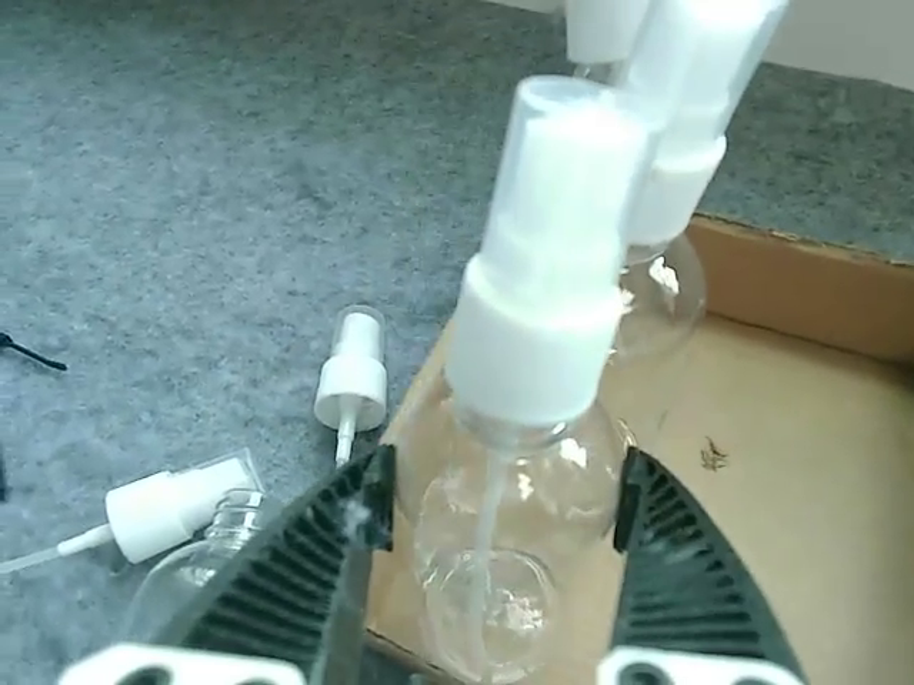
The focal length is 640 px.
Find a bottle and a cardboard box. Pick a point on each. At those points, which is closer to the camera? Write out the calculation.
Bottle: pixel (176, 578), depth ≈ 18.6 cm
Cardboard box: pixel (810, 420), depth ≈ 20.9 cm
Comparison: 18.6 < 20.9
Closer to the camera: bottle
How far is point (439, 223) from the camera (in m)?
0.28
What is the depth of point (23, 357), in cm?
24.3
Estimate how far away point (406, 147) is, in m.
0.31
